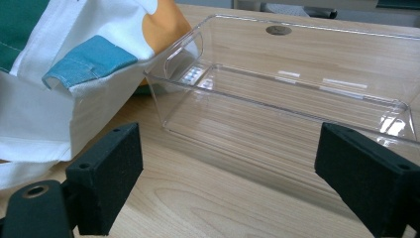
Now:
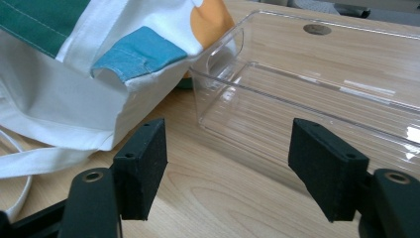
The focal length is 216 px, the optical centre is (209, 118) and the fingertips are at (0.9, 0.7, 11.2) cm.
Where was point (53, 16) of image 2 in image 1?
[4, 30]
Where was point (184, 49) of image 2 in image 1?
[135, 54]
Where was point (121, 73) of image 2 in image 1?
[65, 80]
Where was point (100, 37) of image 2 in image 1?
[54, 48]
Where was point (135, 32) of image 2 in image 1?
[87, 41]
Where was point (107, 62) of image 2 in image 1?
[52, 71]
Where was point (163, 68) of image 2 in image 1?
[112, 73]
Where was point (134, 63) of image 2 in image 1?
[79, 70]
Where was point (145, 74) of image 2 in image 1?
[91, 80]
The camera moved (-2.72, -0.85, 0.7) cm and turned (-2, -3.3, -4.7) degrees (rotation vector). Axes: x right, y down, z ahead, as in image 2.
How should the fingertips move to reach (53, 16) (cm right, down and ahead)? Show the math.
Same point in image 1: (4, 30)
Lens distortion: small
Without the rotation = (4, 30) rotated by (2, 3.3, 4.7) degrees = (31, 10)
Disparity in x = 31 - 53 = -22 px
Pixels from centre = 31 - 209 = -178 px
Depth = (focal length * move right - pixels from centre * move ahead) / disparity = (216 * (-2.72) - (-178) * 0.7) / (-22) = (-587.52 - (-124.6)) / (-22) = -462.92 / (-22) = 21.0 cm
Right of the camera ~ -15.3 cm
Down from the camera ~ -10.1 cm
Offset = (right, down, depth) - fingertips = (-15.3, -10.1, 21.0) - (0.9, 0.7, 11.2) = (-16.2, -10.8, 9.8) cm
Would closing now pinch that exact spot? no
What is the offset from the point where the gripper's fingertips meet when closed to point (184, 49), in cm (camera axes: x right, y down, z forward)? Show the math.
Same point in image 1: (135, 54)
Lens distortion: small
Without the rotation = (135, 54) rotated by (2, 3.3, 4.7) degrees = (154, 42)
Disparity in x = 154 - 184 = -30 px
Pixels from centre = 154 - 209 = -55 px
Depth = (focal length * move right - pixels from centre * move ahead) / disparity = (216 * (-2.72) - (-55) * 0.7) / (-30) = (-587.52 - (-38.5)) / (-30) = -549.02 / (-30) = 18.3 cm
Right of the camera = (x - centre x) * depth / focal length = (184 - 209) * 18.3 / 216 = -2.1 cm
Down from the camera = (y - centre y) * depth / focal length = (49 - 118) * 18.3 / 216 = -5.8 cm
Offset = (right, down, depth) - fingertips = (-2.1, -5.8, 18.3) - (0.9, 0.7, 11.2) = (-3.0, -6.5, 7.1) cm
Would closing now pinch that exact spot? no
